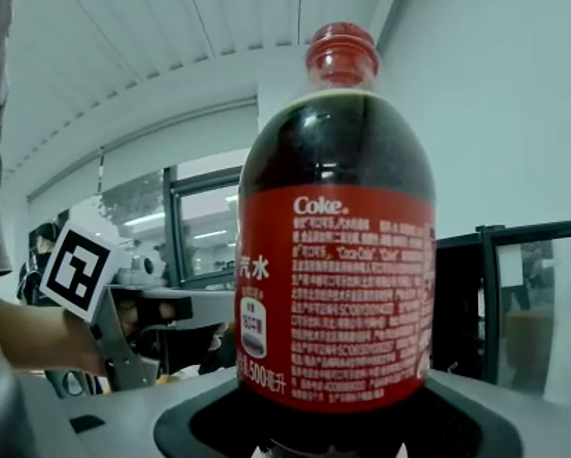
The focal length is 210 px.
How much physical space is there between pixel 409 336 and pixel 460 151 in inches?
45.65

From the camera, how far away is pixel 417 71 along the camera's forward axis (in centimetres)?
99.0

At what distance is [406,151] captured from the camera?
68mm

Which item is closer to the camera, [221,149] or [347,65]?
[347,65]

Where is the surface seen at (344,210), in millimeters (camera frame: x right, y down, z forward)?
(17, -6, 61)

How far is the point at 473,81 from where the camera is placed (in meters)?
0.61

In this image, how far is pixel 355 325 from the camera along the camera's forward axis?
0.05 metres

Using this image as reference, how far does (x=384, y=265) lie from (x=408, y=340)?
2.9 centimetres

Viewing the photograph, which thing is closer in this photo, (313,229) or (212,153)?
(313,229)

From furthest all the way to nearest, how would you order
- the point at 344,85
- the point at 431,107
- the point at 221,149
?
the point at 221,149
the point at 431,107
the point at 344,85

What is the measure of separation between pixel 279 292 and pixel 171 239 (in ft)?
6.42

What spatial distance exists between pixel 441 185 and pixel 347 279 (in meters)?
1.27

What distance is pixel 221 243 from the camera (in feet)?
5.87

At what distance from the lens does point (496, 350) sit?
0.33m

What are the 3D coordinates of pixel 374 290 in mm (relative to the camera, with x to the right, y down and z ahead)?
(26, 18, 56)

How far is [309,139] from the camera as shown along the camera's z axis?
0.228 ft

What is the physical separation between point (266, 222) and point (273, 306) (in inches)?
1.05

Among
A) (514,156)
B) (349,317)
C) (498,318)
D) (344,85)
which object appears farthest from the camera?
(514,156)

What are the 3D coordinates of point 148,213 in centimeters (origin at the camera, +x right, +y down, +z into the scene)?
(-129.6, -17.2, 192.3)

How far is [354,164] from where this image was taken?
0.06 m

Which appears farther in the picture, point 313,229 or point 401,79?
point 401,79

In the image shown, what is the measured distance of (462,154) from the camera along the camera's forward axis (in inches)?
30.58

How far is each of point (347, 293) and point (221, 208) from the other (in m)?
1.86
